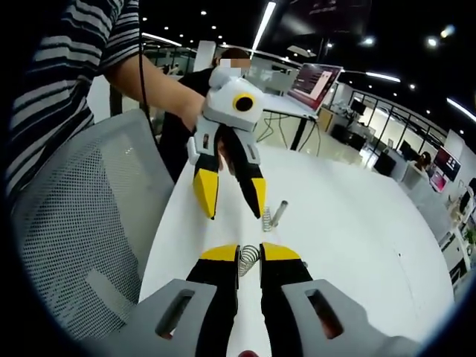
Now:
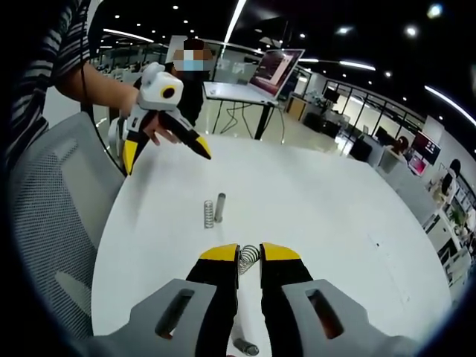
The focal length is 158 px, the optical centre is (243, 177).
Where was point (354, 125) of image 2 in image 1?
[379, 138]
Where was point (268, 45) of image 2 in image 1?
[295, 54]
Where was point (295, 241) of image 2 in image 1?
[337, 246]
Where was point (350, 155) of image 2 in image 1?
[374, 168]
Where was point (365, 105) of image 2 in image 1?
[390, 117]
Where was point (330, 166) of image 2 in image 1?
[361, 180]
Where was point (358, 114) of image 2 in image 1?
[383, 126]
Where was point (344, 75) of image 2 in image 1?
[370, 86]
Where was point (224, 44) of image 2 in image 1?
[252, 51]
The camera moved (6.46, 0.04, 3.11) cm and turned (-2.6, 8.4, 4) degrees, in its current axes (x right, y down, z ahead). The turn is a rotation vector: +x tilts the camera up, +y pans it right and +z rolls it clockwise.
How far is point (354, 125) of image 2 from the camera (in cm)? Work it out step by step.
Match in image 1: (379, 138)
Lens distortion: too large to triangulate
Depth by eye ≈ 400.9 cm
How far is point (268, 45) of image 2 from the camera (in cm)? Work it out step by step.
Match in image 1: (295, 54)
Lens distortion: too large to triangulate
Depth by eye ≈ 386.6 cm
